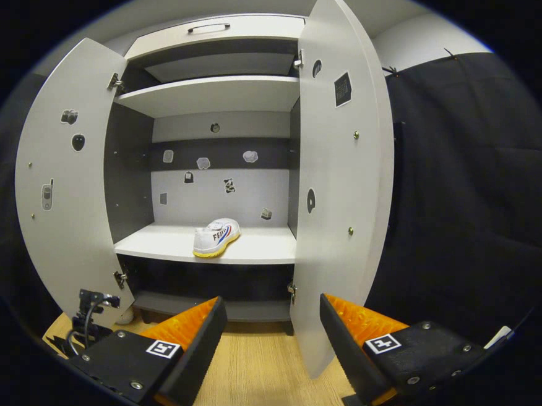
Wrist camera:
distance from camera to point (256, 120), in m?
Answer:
Its depth is about 0.625 m.
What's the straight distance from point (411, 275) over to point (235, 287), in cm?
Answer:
Roughly 73.2 cm in a straight line.
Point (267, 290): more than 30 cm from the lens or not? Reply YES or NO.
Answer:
YES
